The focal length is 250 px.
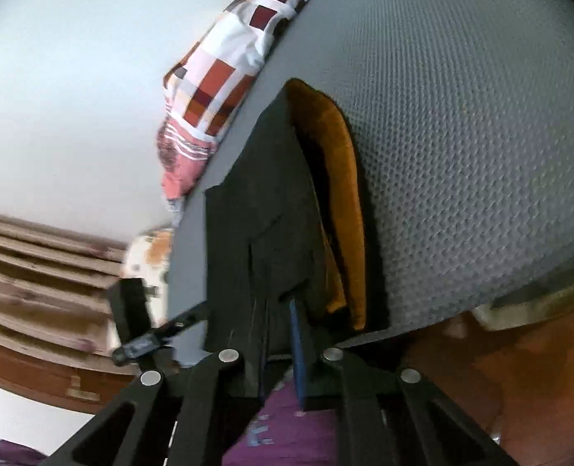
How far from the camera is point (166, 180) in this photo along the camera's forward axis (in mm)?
776

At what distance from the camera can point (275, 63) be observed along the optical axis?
0.392 m

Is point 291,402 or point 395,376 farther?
point 291,402

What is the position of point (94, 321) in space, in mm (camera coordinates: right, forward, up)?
(-993, 979, -454)

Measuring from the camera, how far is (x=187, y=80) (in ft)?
1.552

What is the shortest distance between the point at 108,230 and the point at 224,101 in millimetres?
1081

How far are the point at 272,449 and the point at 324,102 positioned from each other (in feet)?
0.954

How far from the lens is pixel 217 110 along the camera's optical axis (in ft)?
1.620

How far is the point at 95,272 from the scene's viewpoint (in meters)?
1.076

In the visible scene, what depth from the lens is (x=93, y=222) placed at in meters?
1.052

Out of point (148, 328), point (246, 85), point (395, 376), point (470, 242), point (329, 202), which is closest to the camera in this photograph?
point (395, 376)

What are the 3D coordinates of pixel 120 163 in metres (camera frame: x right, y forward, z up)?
(-0.630, 0.791, 0.272)

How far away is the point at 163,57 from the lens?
1.672 feet

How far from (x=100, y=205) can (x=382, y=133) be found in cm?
123.9

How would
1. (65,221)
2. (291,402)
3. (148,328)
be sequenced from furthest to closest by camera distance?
(65,221) > (148,328) > (291,402)

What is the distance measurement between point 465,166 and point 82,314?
1531mm

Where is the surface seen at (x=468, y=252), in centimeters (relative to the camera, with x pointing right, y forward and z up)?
(8.8, 10.0, -0.9)

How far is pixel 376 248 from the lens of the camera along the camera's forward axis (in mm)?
150

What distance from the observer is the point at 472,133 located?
102mm

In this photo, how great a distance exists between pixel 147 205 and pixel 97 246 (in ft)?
1.643

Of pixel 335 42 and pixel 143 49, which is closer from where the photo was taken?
pixel 335 42

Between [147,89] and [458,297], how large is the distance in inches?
32.61

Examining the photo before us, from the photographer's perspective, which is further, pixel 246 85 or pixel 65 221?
pixel 65 221
